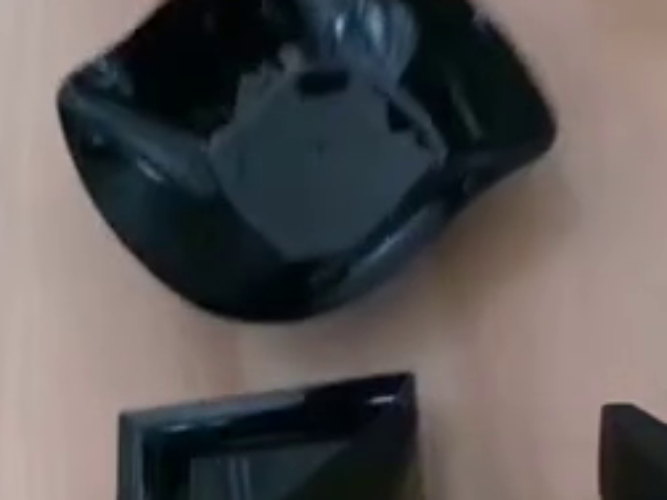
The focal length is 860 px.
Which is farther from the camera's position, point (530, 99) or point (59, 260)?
point (59, 260)

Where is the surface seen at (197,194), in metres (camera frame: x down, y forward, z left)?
(-0.011, 0.184, 0.027)

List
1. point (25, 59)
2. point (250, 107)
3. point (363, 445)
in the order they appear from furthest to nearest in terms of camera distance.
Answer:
1. point (25, 59)
2. point (250, 107)
3. point (363, 445)

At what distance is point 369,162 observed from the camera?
0.560ft

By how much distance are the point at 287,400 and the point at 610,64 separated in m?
0.101

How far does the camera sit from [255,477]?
0.172 meters

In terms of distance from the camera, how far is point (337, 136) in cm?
17.6

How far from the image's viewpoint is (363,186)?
169 mm

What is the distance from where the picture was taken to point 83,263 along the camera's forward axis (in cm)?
21.6

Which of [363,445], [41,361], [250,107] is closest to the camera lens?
[363,445]

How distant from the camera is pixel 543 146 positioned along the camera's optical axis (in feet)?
0.541

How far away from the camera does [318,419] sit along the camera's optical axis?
17.0cm

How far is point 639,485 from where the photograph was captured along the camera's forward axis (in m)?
0.084

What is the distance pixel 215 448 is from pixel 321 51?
0.282 feet

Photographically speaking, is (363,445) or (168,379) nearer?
(363,445)

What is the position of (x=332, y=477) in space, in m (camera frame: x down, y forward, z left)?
(0.022, 0.081, 0.000)

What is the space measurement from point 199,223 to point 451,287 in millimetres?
54

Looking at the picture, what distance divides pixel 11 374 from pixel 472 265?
0.371 ft

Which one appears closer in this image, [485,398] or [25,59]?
[485,398]

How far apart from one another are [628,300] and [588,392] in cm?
2.1

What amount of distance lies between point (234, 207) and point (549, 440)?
0.079m

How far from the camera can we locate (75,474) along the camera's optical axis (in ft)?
0.644

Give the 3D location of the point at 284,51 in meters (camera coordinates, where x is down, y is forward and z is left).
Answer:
(-0.043, 0.191, 0.010)
